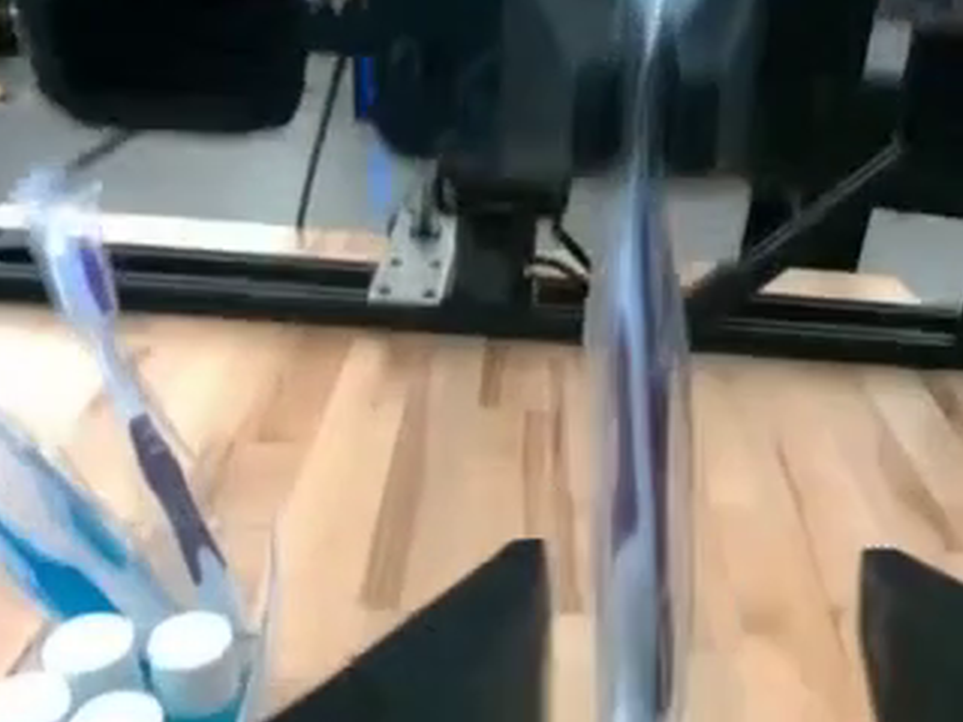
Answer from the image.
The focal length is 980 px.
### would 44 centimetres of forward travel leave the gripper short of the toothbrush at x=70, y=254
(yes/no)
No.

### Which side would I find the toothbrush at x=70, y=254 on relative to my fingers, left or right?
Left for the toothbrush at x=70, y=254.

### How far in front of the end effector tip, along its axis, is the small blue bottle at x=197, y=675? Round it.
The small blue bottle at x=197, y=675: 14 centimetres.

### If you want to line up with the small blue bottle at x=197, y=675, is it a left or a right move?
Left, that's it.

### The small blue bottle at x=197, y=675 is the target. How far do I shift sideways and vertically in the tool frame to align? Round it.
The gripper should go 13 centimetres to the left and 11 centimetres down.

